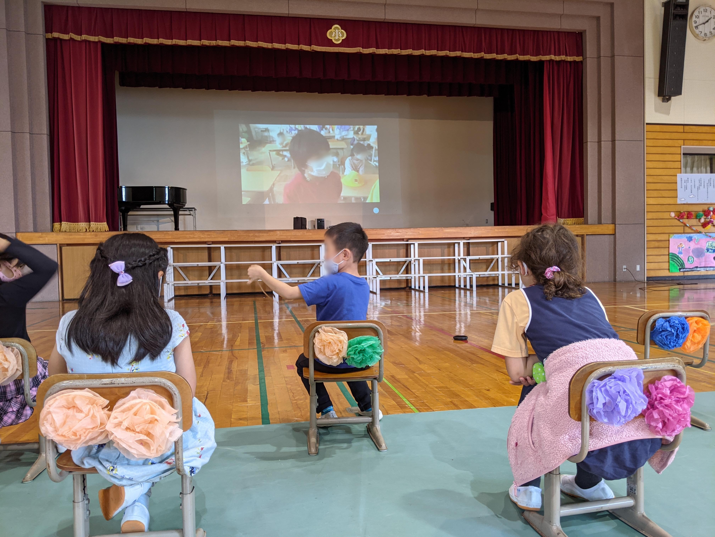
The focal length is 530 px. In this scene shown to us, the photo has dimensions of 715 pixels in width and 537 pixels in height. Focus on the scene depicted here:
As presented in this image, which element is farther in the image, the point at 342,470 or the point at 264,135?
the point at 264,135

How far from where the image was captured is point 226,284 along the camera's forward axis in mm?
8703

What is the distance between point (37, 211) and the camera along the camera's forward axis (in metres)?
7.91

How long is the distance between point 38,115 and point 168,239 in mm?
2619

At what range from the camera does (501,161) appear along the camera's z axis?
11.8 metres

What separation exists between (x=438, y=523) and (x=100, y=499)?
3.18 ft

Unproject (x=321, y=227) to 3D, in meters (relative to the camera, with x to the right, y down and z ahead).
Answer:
(-0.67, -0.76, 9.81)

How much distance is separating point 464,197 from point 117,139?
7553 mm

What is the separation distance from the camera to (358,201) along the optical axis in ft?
38.7

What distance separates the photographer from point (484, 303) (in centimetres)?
695

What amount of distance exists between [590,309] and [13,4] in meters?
8.97

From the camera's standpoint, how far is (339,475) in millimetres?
1943

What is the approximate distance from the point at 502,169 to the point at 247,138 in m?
5.62

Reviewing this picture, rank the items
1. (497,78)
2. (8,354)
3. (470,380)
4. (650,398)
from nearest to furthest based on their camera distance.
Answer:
(650,398)
(8,354)
(470,380)
(497,78)

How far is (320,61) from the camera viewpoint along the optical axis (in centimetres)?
949

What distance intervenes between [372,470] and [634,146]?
912 centimetres

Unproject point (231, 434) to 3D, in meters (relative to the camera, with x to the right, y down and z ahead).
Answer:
(-0.57, 0.75, 2.39)

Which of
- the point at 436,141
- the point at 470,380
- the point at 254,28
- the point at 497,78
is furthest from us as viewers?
the point at 436,141

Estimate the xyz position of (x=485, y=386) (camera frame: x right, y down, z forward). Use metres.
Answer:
(0.75, 0.69, 3.09)

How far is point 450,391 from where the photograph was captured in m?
3.01

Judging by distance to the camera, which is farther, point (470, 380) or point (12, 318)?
point (470, 380)

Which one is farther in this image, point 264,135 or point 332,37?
point 264,135

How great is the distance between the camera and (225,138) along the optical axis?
11188 millimetres
